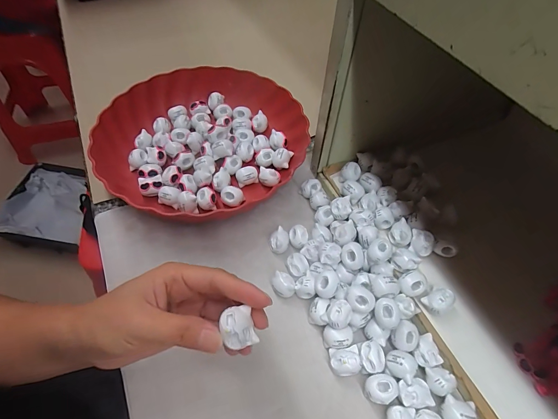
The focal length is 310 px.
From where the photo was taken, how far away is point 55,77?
1063mm

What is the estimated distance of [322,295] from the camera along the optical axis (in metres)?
0.288

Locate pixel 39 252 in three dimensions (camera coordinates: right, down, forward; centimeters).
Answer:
(-81.0, 14.5, 106.4)

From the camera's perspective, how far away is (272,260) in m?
0.332

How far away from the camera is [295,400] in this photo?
0.856 ft

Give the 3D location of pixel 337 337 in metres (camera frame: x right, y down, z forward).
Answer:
(0.051, 0.111, 0.273)

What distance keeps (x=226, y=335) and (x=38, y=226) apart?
124.1 centimetres

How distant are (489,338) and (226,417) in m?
0.249

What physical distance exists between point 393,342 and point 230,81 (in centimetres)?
37.4

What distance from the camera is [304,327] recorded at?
29.7 cm

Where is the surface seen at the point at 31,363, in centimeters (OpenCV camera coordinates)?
(-17.3, 10.8, 22.1)

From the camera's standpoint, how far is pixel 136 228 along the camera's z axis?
0.349 meters

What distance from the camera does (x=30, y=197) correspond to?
3.792 feet

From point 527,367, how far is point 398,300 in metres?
0.114

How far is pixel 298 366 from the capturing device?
27.4 cm

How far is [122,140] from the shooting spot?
391 mm

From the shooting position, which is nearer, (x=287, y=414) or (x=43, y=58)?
(x=287, y=414)

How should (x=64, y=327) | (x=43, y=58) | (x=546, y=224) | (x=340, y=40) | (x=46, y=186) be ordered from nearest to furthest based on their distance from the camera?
(x=64, y=327) → (x=340, y=40) → (x=546, y=224) → (x=43, y=58) → (x=46, y=186)

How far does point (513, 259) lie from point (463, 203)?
0.099 m

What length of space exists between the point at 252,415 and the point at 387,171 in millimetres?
279

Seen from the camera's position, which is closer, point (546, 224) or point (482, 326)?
point (482, 326)

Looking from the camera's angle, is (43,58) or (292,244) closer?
(292,244)

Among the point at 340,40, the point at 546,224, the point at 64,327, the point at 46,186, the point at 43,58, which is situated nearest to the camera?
the point at 64,327
